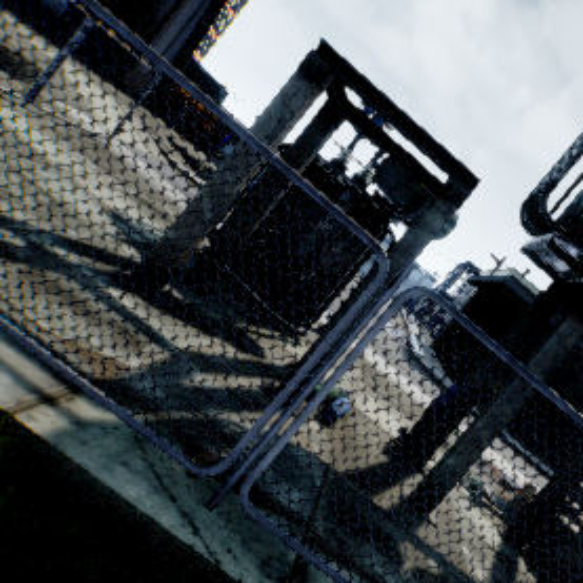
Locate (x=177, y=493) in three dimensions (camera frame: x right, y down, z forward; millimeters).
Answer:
(-741, 1398, 4727)

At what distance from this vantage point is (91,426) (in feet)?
15.9

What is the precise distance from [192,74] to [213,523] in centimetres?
7598

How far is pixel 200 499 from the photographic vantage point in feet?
15.9

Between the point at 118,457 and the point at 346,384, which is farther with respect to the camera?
the point at 346,384

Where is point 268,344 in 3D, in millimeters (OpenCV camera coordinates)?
(-297, 886, 10987)

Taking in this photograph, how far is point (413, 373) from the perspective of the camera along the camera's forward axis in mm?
25441

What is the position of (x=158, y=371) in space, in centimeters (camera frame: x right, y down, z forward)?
(-117, 78, 663)

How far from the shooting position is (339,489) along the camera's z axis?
22.9 feet

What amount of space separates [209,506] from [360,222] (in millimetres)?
8433

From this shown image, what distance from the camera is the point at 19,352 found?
17.0ft

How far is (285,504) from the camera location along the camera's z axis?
18.8 feet

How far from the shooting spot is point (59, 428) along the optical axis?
4.56 meters

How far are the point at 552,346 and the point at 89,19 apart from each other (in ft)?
36.4

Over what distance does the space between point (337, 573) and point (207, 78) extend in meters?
75.7

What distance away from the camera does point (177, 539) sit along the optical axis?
4231 millimetres

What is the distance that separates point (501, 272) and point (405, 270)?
6296 centimetres

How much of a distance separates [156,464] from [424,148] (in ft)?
16.6

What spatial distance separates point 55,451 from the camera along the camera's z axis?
170 inches
